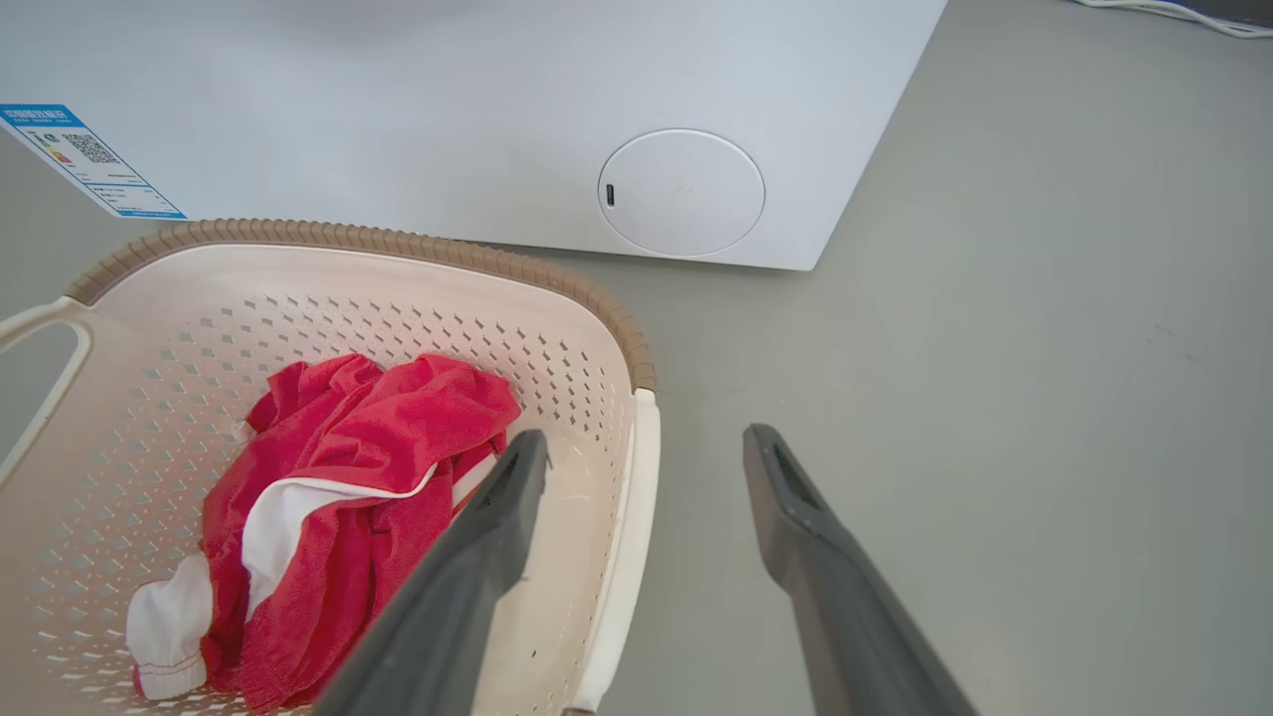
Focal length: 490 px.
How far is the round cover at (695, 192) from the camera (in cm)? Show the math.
Actual size ≈ 10.0 cm
Opposite edges: (599, 192), (765, 192)
Apparent size = 765 - 599 = 166 px
Distance = focal length * actual size / apparent size = 490 * 10.0 / 166 = 29.5 cm
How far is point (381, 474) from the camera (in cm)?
22.3
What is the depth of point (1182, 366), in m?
0.325
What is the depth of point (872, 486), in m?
0.334
